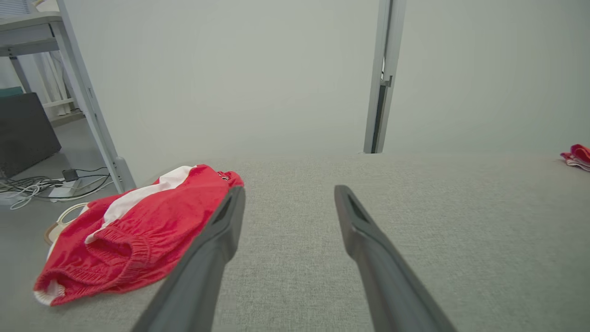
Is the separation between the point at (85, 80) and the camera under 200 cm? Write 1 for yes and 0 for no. 1
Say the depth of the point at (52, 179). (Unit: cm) approx. 117.3 cm
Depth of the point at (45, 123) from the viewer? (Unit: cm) approx. 154.8 cm
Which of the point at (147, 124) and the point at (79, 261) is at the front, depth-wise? the point at (79, 261)
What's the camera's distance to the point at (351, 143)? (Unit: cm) approx. 81.8 cm
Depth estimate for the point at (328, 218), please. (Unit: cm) approx. 28.9 cm
